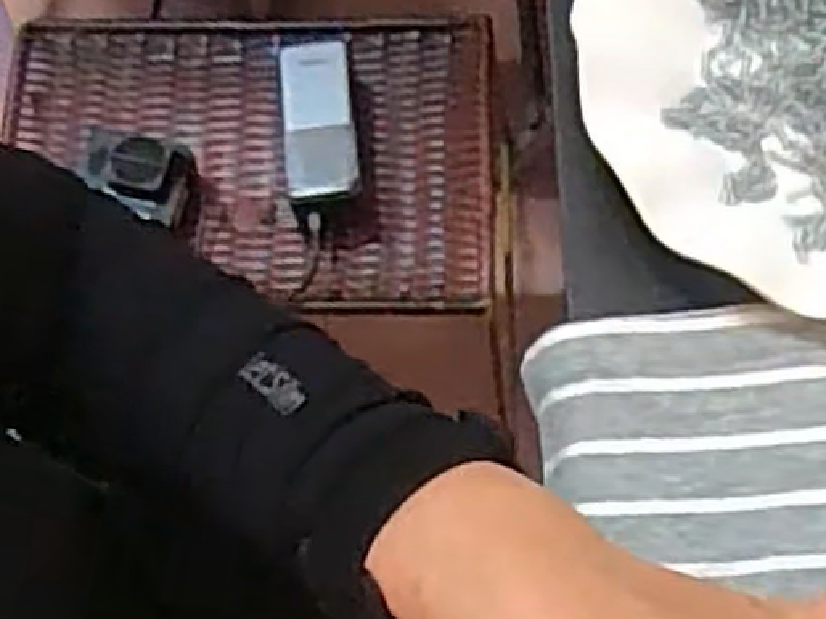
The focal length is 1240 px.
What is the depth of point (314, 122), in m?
0.876
